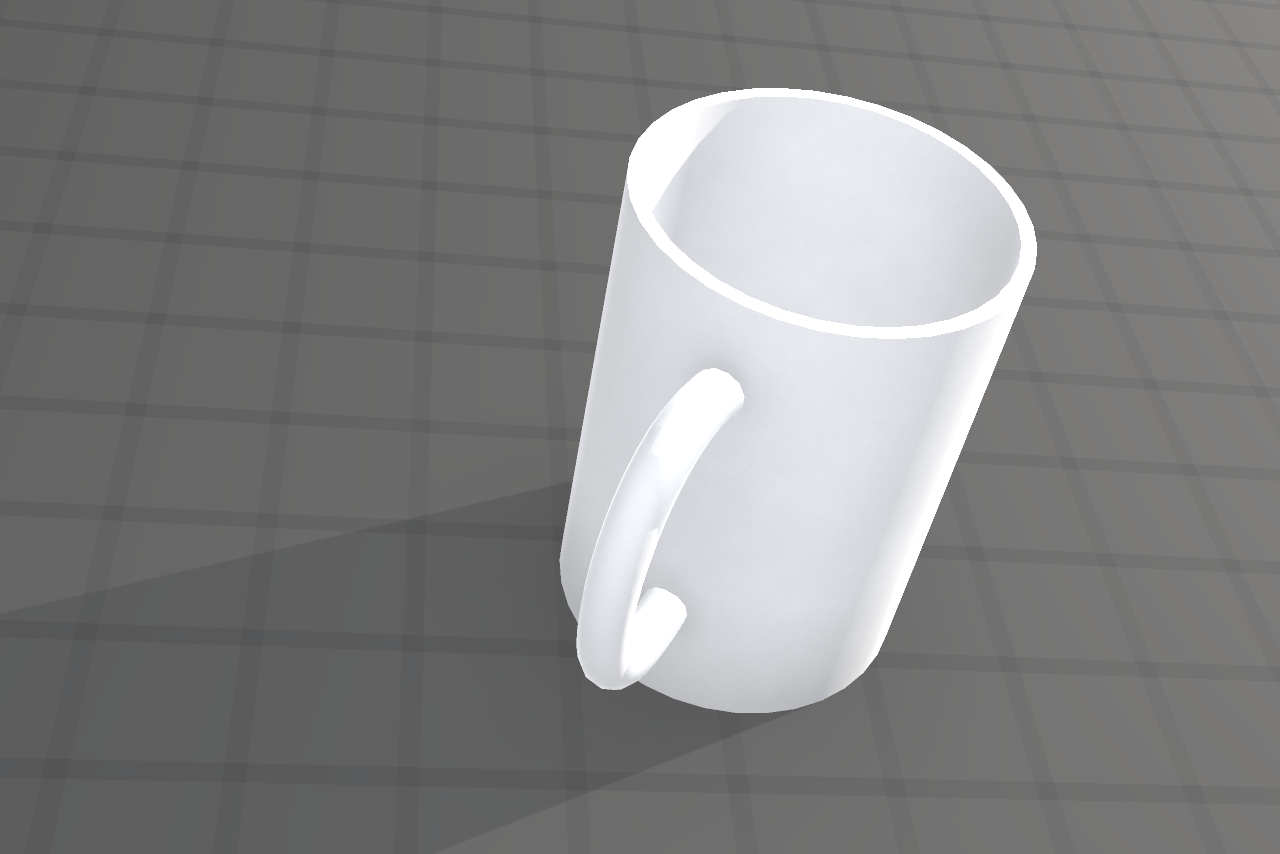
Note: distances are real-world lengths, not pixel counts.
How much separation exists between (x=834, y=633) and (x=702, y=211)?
0.304 feet

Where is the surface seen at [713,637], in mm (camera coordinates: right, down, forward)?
(15, 43, 326)

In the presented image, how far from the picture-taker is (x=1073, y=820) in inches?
13.20

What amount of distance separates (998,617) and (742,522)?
100 millimetres

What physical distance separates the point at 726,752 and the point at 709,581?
42 mm

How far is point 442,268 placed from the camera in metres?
0.437

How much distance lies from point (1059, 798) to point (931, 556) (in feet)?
0.227

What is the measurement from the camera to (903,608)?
371 mm

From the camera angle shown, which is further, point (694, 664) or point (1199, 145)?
point (1199, 145)

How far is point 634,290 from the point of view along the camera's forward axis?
0.959 feet

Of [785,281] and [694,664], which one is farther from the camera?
[785,281]

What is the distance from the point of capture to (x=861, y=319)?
355mm

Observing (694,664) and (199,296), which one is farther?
(199,296)

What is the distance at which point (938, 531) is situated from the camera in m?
0.392

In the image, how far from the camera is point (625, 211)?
29.3 cm

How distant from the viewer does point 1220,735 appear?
14.10 inches

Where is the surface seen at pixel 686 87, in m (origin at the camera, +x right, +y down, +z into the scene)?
(0.015, -0.112, 0.525)
